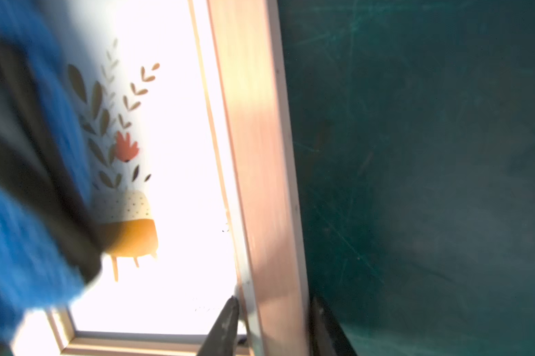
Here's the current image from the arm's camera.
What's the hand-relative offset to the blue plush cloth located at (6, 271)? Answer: 0.086 m to the left, 0.033 m up, 0.006 m back
